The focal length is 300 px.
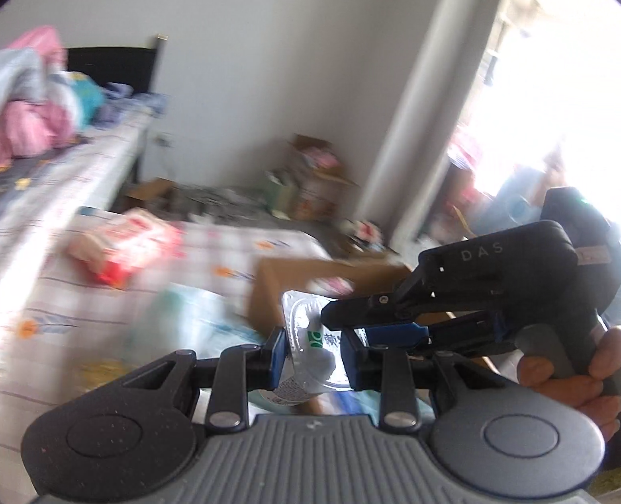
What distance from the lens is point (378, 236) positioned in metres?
1.779

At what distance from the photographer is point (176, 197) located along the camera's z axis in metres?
1.608

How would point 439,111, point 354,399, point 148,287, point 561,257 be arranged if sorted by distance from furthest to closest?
point 439,111 > point 148,287 > point 354,399 > point 561,257

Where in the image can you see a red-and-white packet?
(127,242)

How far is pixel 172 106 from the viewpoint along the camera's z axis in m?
1.552

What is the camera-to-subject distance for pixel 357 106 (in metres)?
1.794

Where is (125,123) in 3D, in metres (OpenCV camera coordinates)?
(-0.835, -0.592, 1.058)

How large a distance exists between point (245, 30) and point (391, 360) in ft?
6.485

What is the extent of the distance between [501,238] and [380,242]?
173.1cm

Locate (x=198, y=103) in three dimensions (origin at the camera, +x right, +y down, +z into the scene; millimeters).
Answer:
(-702, -941, 1607)

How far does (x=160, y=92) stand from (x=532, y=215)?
108.31 inches

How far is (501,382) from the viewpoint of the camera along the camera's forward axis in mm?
66

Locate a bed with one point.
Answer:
[51,279]

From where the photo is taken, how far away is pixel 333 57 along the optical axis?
1.681 meters

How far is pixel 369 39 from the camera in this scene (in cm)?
164.2

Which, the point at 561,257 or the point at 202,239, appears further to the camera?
the point at 202,239

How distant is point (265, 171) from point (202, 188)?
0.459 meters

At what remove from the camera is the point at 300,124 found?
191.2 centimetres

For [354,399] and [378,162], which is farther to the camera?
[378,162]
